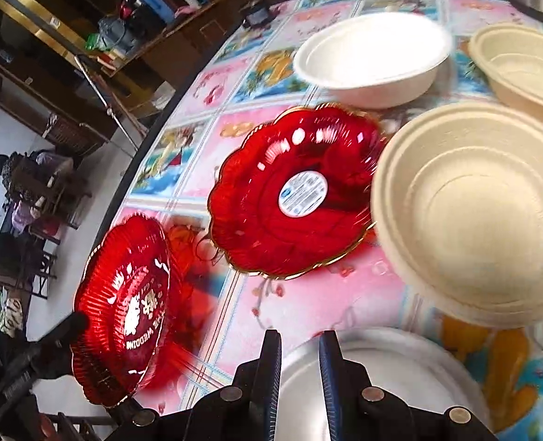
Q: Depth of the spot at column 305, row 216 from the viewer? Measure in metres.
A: 0.232 m.
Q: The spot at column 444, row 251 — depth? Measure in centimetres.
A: 16.4 cm.
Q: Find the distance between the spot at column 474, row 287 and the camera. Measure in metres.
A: 0.143 m.
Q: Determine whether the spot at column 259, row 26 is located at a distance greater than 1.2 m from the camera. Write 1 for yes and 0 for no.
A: 0
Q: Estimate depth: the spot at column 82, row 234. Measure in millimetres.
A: 2492 mm.
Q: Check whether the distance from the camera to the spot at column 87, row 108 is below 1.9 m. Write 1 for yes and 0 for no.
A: 0
